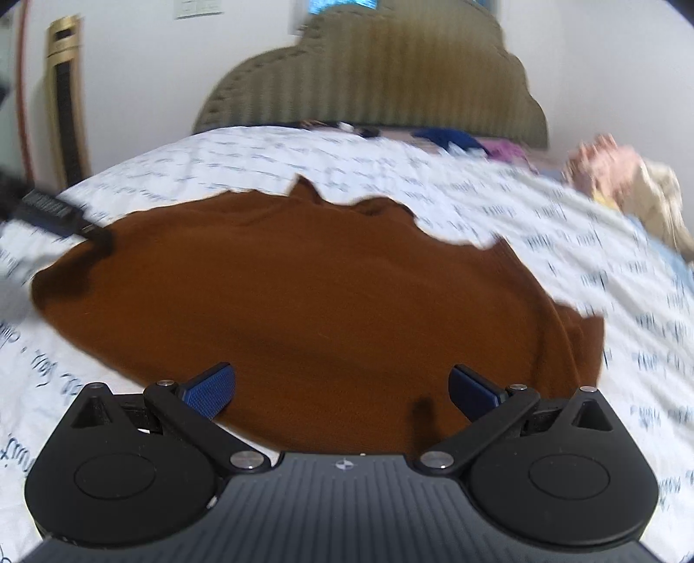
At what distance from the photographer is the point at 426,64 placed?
1.182m

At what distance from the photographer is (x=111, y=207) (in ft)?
1.088

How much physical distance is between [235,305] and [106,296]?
0.361ft

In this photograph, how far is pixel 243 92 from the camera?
995mm

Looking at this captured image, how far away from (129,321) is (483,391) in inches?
8.34

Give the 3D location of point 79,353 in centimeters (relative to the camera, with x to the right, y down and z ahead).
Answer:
(-18.7, 4.5, 16.8)

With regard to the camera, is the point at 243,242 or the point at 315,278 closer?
the point at 315,278

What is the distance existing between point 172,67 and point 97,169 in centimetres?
48.1

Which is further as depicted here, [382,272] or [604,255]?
[604,255]

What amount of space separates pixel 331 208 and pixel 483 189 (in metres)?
0.284

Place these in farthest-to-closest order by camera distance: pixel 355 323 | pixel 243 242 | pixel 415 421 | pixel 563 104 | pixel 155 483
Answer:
pixel 563 104
pixel 243 242
pixel 355 323
pixel 415 421
pixel 155 483

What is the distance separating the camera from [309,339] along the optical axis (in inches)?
7.62

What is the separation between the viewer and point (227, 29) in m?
0.850

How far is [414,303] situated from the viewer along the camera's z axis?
230mm

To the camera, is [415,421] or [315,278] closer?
[415,421]

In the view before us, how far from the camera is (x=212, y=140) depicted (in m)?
0.578

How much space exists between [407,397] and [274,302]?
0.110 meters

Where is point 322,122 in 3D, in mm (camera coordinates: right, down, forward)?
(-91, -675, 1183)

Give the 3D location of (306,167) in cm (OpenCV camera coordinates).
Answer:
(-6.4, -20.2, 50.7)

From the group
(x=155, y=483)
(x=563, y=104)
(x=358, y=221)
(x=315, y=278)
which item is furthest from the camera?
(x=563, y=104)

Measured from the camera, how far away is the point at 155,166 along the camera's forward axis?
17.88 inches

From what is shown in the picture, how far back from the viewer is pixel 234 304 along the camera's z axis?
21.3 cm

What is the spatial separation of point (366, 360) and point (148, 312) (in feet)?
0.493
